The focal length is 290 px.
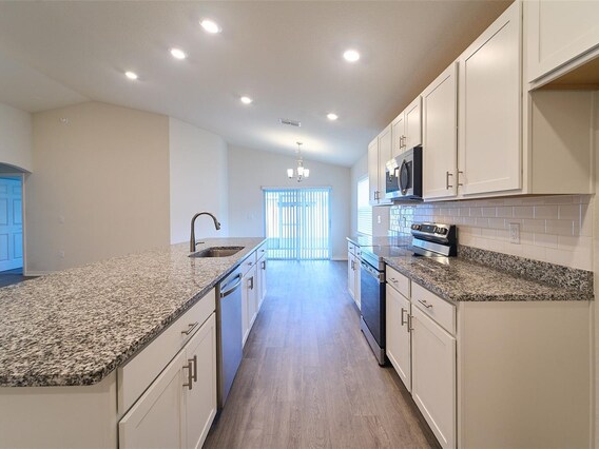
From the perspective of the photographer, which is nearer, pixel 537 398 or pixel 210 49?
pixel 537 398

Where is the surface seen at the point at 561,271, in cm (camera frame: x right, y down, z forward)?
(122, 22, 133)

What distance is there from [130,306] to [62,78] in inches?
211

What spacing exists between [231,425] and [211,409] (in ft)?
0.85

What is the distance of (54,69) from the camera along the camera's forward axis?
13.9 ft

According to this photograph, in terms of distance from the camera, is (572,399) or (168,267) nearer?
(572,399)

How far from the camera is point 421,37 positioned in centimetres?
202

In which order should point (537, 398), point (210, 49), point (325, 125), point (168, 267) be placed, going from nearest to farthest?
1. point (537, 398)
2. point (168, 267)
3. point (210, 49)
4. point (325, 125)

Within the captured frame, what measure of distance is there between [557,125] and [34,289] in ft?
7.83

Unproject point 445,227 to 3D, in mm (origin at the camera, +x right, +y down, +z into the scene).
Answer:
(1157, 20, 2272)

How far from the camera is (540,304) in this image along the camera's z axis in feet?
3.96

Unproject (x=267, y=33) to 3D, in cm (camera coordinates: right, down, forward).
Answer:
(-26, -158, 238)

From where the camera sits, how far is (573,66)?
101cm

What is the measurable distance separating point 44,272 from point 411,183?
7139mm

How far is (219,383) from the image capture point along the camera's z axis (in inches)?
65.9

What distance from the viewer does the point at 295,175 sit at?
750cm

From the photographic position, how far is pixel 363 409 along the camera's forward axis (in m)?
1.80

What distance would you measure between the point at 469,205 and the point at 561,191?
890 millimetres

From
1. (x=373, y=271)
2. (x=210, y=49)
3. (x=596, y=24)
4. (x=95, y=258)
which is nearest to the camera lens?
(x=596, y=24)

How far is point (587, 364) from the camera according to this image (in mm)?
1204

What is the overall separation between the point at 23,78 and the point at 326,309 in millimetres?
5842

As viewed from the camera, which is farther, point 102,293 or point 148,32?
point 148,32

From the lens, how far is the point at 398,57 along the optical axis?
2291mm
